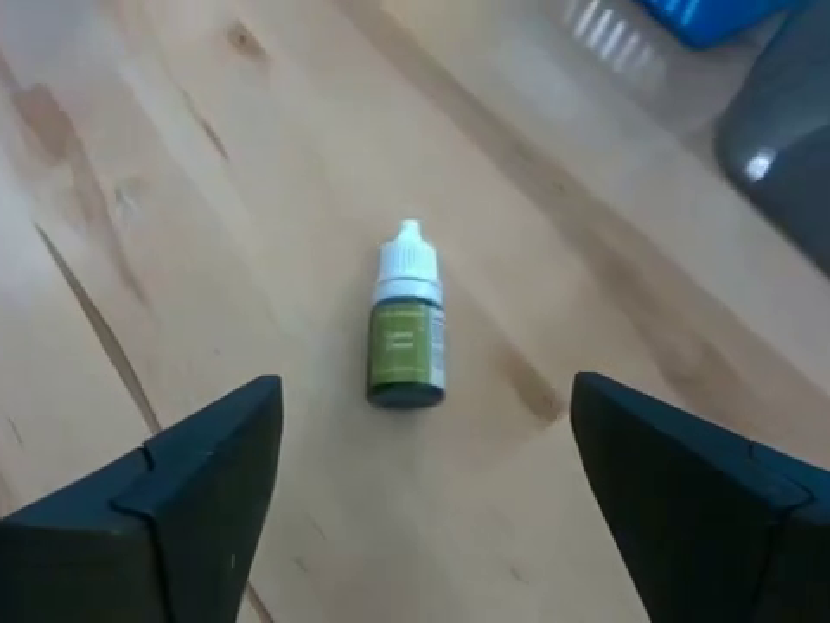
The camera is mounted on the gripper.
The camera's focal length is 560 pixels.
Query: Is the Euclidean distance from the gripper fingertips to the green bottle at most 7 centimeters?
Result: yes
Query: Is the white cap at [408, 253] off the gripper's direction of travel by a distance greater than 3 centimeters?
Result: no
